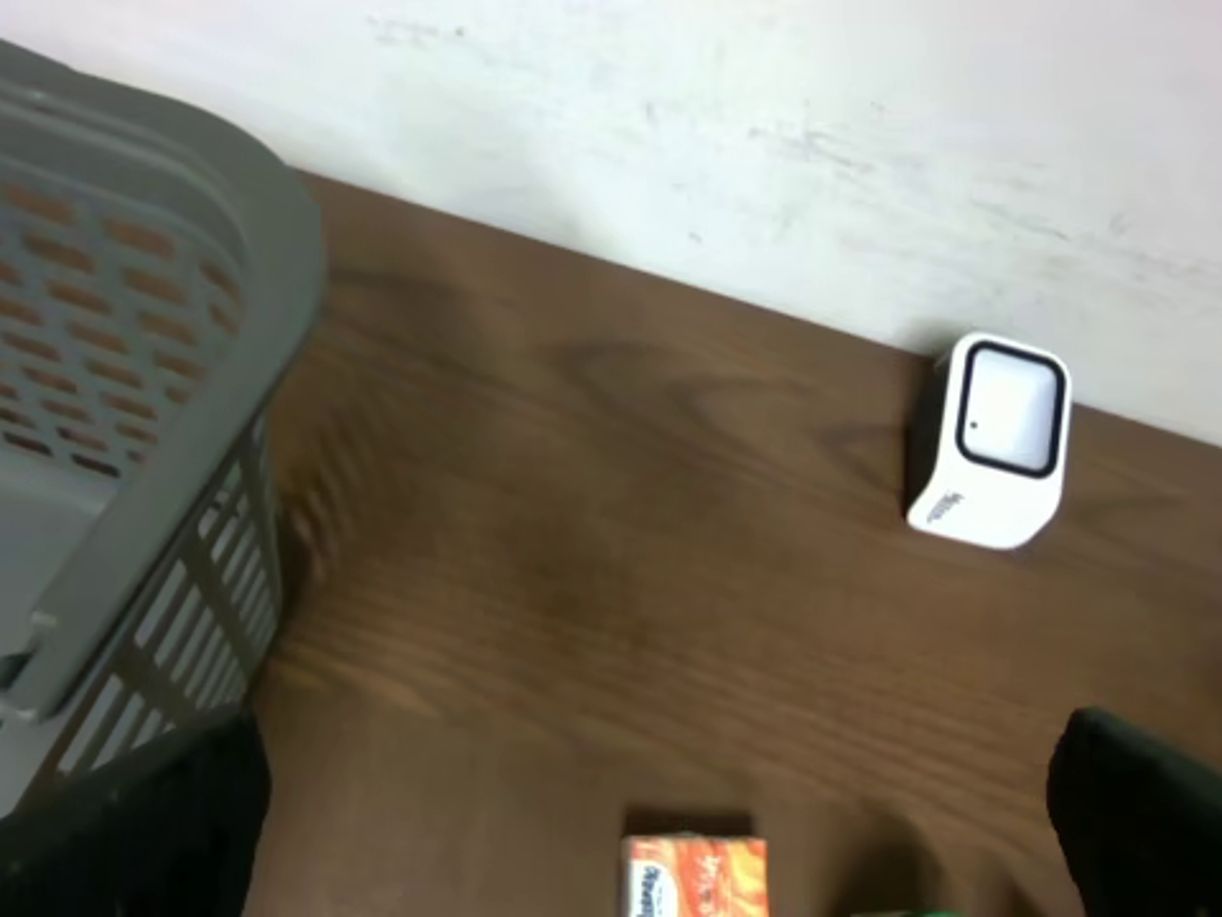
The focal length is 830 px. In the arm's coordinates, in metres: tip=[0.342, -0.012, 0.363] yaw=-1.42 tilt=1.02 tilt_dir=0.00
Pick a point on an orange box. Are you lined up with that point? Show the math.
Orange box: pixel (693, 877)
Going straight down, the gripper lands at: (471, 909)
Error right in the image: about 0.104 m
Error up in the image: about 0.014 m
Image right, in the arm's axes = (cos(yaw), sin(yaw)) = (cos(-1.42), sin(-1.42)) = (0.150, -0.989)
Image up, in the arm's axes = (-sin(yaw), cos(yaw)) = (0.989, 0.150)
Move = error right * image right + error up * image up = 0.104 * (0.150, -0.989) + 0.014 * (0.989, 0.150) = (0.029, -0.101) m
Target = tip + move = (0.342, -0.012) + (0.029, -0.101) = (0.371, -0.113) m
Distance to move = sqrt(0.029^2 + (-0.101)^2) = 0.105 m
Lined up (within 0.02 m)? 0.105 >= 0.02, so no
